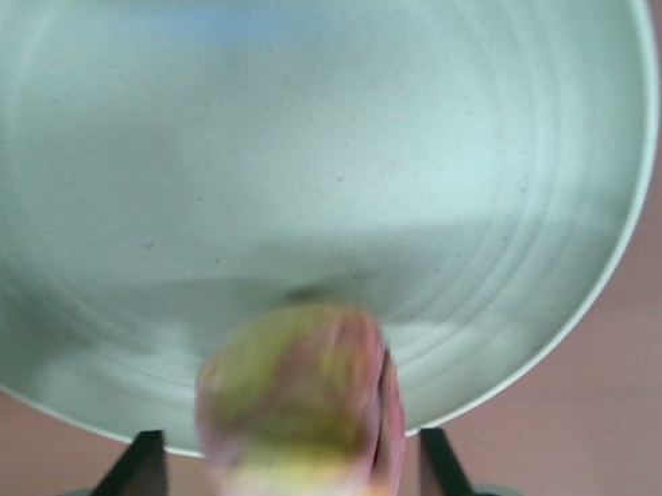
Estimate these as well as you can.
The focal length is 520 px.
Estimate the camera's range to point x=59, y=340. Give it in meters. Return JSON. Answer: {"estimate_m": 0.195}
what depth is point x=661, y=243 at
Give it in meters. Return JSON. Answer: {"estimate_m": 0.189}
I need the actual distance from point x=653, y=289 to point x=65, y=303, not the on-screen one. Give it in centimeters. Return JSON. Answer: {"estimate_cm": 22.3}
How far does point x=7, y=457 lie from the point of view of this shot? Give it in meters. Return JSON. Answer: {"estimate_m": 0.249}
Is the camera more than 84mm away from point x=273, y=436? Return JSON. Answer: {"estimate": true}
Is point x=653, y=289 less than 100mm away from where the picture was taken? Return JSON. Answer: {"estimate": false}
